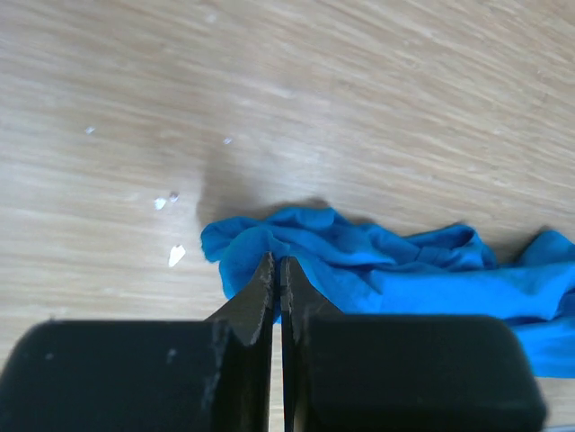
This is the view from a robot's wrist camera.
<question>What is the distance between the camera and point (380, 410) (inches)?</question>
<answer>It's about 1.2 inches away.</answer>
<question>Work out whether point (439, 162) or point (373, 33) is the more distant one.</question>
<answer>That's point (439, 162).</answer>
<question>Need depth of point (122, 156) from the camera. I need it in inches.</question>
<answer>Its depth is about 8.5 inches.</answer>
